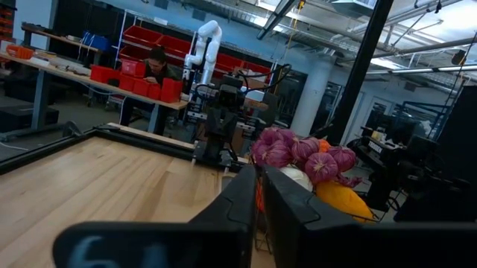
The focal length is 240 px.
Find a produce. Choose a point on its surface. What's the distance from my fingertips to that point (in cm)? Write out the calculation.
Where the fingertips would meet: at (262, 178), depth ~ 11.0 cm
Produce: at (320, 166), depth ~ 37.6 cm
Forward = object depth - fingertip depth = 37.6 - 11.0 = 26.6 cm
Right of the fingertips ~ 11.6 cm
Down from the fingertips ~ 2.8 cm
Distance = sqrt(forward**2 + right**2 + down**2) = sqrt(26.6**2 + 11.6**2 + 2.8**2) = 29.2 cm
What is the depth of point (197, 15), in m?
4.86
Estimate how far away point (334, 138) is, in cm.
77.7
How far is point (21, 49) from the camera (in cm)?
209.7
